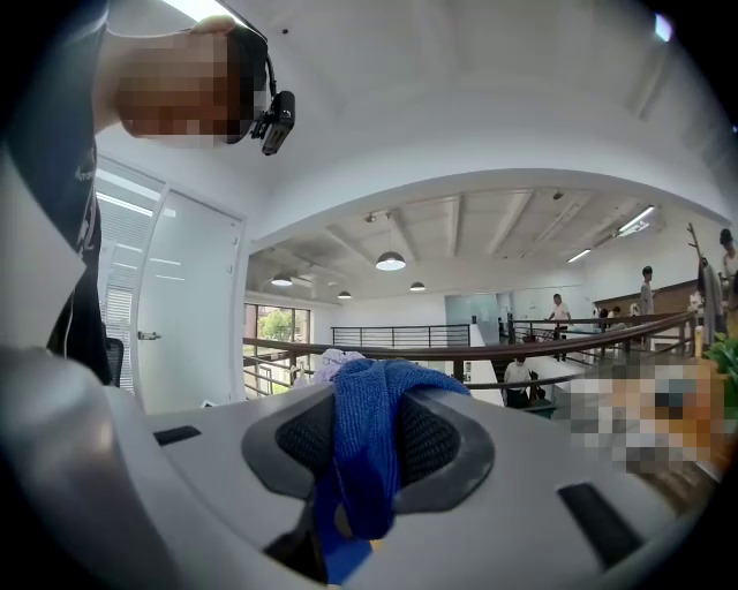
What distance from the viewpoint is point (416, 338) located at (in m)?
6.42

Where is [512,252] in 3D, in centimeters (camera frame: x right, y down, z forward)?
(499.8, -152.1, 509.0)

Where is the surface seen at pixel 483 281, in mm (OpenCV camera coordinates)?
(4170, -522, 5809)

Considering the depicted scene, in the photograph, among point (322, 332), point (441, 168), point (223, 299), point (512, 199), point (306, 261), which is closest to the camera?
point (441, 168)

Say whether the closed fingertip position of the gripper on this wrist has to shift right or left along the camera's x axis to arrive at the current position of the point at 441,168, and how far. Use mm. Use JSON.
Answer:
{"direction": "right", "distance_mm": 522}

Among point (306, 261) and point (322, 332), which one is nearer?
point (306, 261)

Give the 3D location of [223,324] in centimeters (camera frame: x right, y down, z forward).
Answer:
(-158.0, 30.5, 151.6)

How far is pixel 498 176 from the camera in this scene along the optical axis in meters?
0.96

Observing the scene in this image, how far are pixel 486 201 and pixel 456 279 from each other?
3402 millimetres

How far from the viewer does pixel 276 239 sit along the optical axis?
185.6 centimetres

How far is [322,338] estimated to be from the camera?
7.30 m

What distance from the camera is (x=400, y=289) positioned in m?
6.73

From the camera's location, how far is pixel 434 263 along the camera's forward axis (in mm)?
6370

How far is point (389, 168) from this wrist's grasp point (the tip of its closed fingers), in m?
1.60

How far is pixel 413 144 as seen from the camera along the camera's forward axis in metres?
1.20

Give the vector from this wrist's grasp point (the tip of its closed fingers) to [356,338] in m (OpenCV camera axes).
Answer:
(-0.614, 1.772, 7.221)

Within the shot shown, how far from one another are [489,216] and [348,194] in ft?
13.15

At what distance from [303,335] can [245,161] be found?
21.535 ft

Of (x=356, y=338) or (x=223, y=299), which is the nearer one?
(x=223, y=299)

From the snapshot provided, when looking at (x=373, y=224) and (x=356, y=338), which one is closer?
(x=373, y=224)

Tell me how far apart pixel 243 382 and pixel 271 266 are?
4.20 meters

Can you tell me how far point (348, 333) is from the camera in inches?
293.44

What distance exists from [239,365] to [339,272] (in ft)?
17.14

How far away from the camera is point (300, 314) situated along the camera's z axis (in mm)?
6991

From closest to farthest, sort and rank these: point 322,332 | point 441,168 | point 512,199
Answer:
point 441,168, point 512,199, point 322,332

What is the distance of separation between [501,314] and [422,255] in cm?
411.4

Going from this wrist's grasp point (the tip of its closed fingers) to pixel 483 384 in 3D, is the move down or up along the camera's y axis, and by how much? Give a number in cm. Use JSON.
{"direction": "down", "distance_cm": 48.0}
